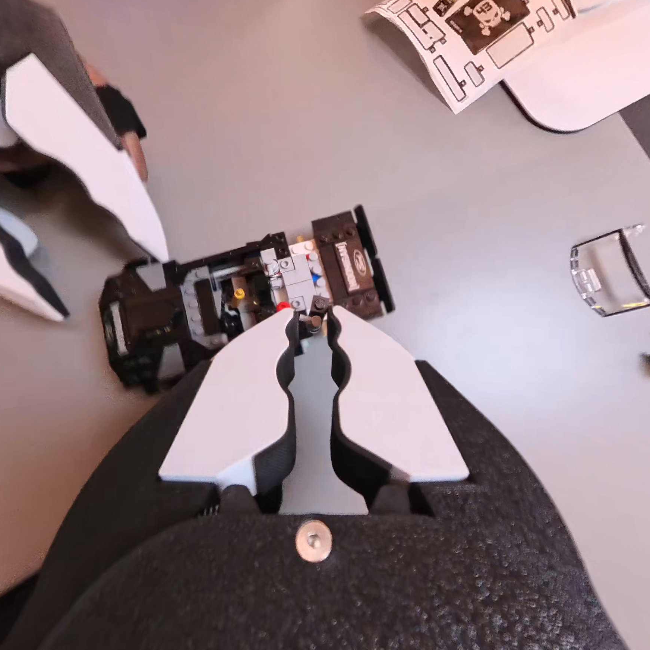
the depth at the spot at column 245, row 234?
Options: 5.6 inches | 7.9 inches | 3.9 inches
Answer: 7.9 inches
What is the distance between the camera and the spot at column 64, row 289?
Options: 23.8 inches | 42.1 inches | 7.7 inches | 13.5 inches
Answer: 7.7 inches
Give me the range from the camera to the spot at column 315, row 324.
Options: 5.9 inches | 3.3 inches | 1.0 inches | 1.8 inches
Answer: 5.9 inches
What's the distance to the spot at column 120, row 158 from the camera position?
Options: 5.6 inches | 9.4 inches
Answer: 5.6 inches
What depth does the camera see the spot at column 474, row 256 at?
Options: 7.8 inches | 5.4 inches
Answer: 7.8 inches
